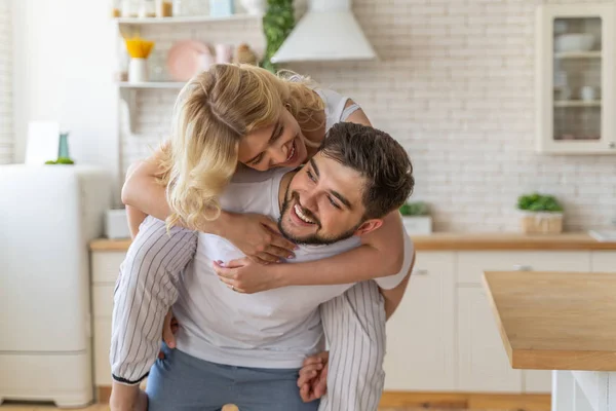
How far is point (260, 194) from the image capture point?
204 cm

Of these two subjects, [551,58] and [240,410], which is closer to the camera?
[240,410]

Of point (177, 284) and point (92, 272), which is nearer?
point (177, 284)

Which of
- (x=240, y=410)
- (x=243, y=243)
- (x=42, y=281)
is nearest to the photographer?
(x=243, y=243)

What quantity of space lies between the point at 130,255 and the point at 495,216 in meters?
3.22

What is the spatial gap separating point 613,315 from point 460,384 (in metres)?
2.44

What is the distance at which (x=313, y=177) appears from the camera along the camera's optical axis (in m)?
1.85

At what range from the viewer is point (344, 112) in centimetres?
221

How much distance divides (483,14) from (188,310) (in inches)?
124

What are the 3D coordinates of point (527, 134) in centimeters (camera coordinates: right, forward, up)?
(126, 482, 41)

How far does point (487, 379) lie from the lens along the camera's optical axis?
14.5 ft

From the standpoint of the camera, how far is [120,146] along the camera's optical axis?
16.7 ft

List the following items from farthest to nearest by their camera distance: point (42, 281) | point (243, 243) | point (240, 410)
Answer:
point (42, 281) → point (240, 410) → point (243, 243)

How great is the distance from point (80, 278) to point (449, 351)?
78.4 inches

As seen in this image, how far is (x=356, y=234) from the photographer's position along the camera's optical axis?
202 cm

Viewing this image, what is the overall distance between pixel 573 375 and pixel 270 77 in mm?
1322

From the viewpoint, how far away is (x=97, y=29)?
5.05m

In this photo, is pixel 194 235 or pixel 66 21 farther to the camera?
pixel 66 21

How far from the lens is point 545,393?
440 cm

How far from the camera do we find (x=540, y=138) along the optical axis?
4.57 m

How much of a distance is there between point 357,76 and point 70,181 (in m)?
1.73

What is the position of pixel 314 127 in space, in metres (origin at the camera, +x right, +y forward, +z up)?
(0.02, 2.17, 0.20)

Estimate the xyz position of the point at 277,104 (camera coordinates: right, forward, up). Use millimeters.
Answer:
(-70, 1939, 234)
